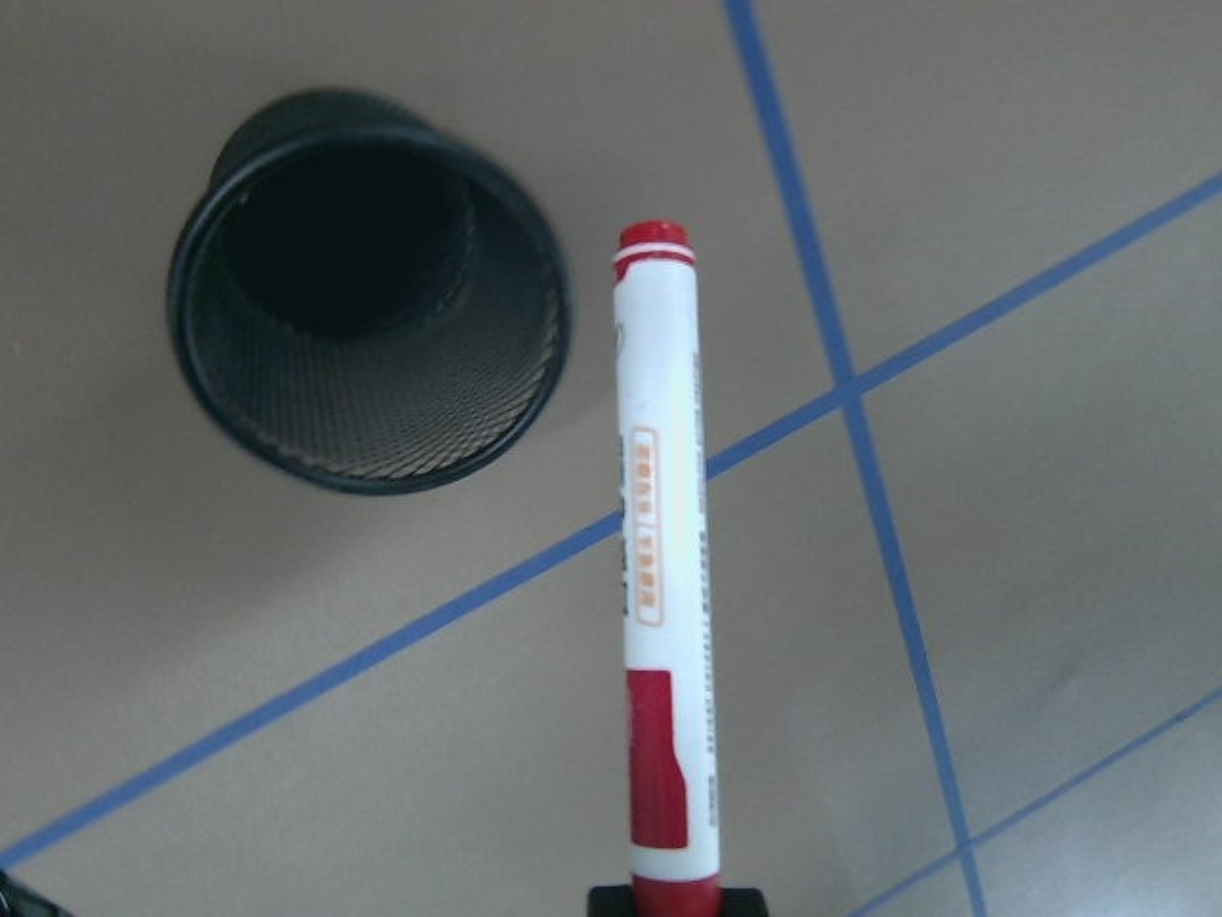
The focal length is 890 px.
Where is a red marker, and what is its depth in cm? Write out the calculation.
Location: (669, 625)
Edge pixels: (624, 571), (708, 568)
Apparent span = √((708 - 624)² + (571 - 568)²) = 84 px
Physical span ≈ 1.3 cm
Depth = focal length · physical span / apparent span = 890 · 1.3 / 84 = 13.8 cm
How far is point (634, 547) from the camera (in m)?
0.139
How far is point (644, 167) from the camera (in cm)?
29.8
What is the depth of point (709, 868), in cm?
13.2
